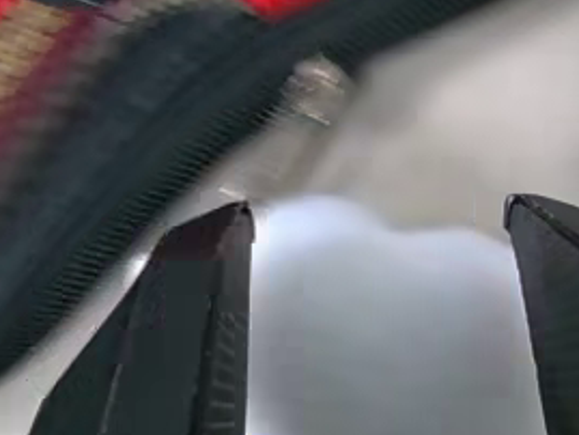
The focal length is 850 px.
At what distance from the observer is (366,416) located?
10.3 cm

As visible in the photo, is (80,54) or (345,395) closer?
(345,395)

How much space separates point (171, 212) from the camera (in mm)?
159

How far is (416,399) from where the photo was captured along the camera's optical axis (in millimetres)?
102

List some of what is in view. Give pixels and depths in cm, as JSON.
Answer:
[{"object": "pompom", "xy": [382, 416], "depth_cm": 10.2}]

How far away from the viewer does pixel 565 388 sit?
83 mm

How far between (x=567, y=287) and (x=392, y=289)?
3.8 centimetres

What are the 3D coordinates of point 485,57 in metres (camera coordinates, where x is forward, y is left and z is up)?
(0.146, -0.034, 0.028)

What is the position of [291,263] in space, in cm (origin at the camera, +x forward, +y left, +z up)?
(12.4, 0.0, -0.7)

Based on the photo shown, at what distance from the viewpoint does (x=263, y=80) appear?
14.9 centimetres

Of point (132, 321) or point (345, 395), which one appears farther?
point (345, 395)

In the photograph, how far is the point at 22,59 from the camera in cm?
16.3

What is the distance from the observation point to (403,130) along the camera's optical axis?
0.148 metres

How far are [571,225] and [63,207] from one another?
0.316ft

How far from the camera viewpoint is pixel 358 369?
106 mm

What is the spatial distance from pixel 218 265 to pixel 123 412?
0.018m

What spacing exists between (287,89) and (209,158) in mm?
19

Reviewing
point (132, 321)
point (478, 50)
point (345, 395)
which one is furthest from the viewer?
point (478, 50)
